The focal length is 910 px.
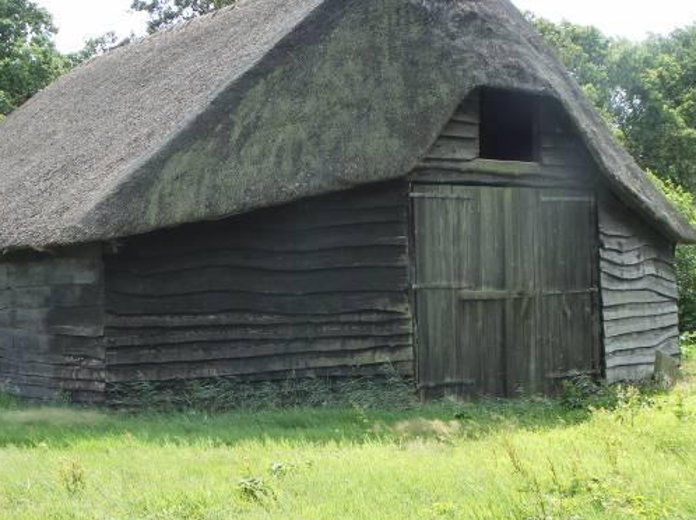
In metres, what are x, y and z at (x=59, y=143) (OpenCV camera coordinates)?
(-4.44, -1.80, 13.67)

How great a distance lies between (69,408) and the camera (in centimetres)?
953

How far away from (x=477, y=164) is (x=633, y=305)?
139 inches

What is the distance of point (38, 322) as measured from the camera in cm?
1066

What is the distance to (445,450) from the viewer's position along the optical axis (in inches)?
283

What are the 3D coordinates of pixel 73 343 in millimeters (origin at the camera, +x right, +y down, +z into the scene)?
(-3069, 932, 10003)

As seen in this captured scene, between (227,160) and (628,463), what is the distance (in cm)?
509

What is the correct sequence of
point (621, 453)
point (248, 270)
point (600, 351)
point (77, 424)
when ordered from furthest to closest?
point (600, 351) → point (248, 270) → point (77, 424) → point (621, 453)

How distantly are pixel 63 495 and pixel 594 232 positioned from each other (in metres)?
8.19

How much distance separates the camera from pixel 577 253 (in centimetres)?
1183

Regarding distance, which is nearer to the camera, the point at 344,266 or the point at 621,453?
the point at 621,453

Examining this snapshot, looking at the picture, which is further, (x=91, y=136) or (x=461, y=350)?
(x=91, y=136)

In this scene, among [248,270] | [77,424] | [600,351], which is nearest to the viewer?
[77,424]

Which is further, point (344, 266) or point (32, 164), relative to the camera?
point (32, 164)

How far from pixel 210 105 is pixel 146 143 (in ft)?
3.58

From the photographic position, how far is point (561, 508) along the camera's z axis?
5126 mm

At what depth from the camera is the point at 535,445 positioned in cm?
718

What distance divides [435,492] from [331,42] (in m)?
6.31

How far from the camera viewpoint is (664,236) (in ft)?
43.8

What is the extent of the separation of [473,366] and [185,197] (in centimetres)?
403

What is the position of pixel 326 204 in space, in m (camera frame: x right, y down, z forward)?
(-0.25, -0.62, 10.24)

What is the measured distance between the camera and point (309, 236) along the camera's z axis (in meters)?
10.2

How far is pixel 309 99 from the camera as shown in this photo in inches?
397
